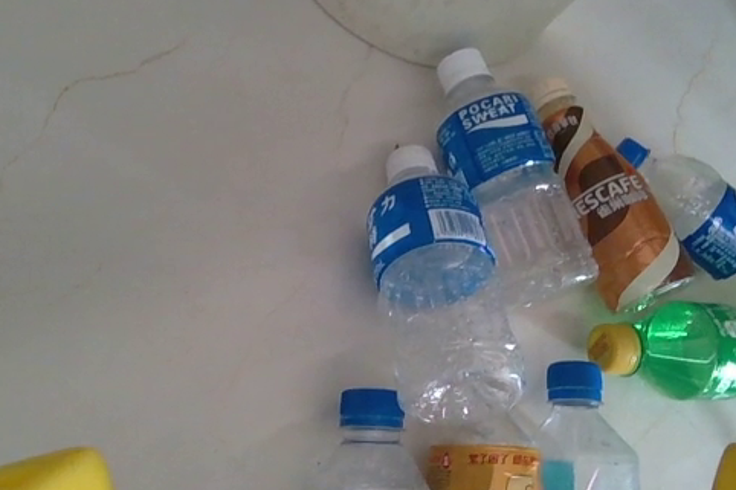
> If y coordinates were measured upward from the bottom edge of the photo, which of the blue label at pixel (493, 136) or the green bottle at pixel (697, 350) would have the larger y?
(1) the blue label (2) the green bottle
(1) the blue label
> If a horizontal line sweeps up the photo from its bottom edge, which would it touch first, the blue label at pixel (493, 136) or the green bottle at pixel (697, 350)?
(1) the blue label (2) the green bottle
(2) the green bottle
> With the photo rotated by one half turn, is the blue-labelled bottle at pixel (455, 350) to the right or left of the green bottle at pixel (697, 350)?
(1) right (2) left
(1) right
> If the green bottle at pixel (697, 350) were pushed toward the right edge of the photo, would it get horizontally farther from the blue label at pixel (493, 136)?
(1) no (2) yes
(2) yes
